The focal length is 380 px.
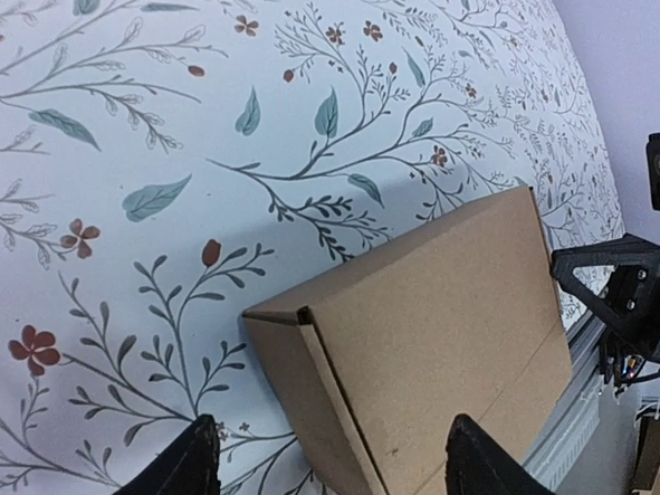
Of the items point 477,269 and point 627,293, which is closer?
point 477,269

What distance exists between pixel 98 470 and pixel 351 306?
120 millimetres

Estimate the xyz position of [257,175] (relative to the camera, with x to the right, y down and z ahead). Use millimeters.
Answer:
(-33, -32, 168)

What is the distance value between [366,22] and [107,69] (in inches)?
6.58

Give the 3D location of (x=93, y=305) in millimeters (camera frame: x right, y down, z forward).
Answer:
(-89, 22, 124)

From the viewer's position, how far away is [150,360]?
0.436 feet

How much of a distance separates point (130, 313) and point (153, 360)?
20 mm

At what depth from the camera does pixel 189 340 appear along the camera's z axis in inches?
5.62

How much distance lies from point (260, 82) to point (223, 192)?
62mm

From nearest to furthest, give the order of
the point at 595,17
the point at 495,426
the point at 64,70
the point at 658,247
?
1. the point at 64,70
2. the point at 495,426
3. the point at 658,247
4. the point at 595,17

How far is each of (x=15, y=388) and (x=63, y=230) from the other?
6.3 centimetres

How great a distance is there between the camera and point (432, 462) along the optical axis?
0.132m

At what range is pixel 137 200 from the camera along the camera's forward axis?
138 millimetres

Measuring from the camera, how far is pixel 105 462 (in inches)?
4.53

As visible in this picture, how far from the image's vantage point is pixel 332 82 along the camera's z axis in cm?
19.9

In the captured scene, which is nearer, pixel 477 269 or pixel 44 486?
pixel 44 486

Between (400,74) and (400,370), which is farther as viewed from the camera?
(400,74)

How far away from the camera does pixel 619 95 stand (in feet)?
1.696

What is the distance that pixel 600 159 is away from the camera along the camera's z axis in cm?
48.9

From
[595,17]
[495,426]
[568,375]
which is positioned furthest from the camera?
[595,17]

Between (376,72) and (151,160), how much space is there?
0.490 feet

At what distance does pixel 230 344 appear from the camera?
15.2cm

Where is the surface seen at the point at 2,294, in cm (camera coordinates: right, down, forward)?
(-12.0, 1.8, 10.4)
